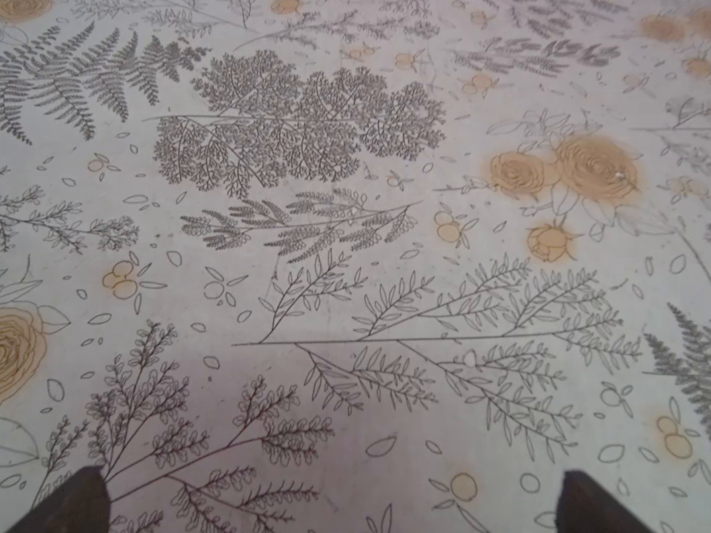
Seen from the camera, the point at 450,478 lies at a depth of 15.7 cm.
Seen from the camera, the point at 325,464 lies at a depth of 15.8 cm.
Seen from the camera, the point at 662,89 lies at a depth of 25.2 cm.
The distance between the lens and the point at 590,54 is 26.6 cm.
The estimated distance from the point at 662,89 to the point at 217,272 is 25.8 cm.
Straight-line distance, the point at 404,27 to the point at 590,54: 11.3 cm.
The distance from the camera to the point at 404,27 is 27.5 cm.
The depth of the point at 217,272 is 19.1 cm.
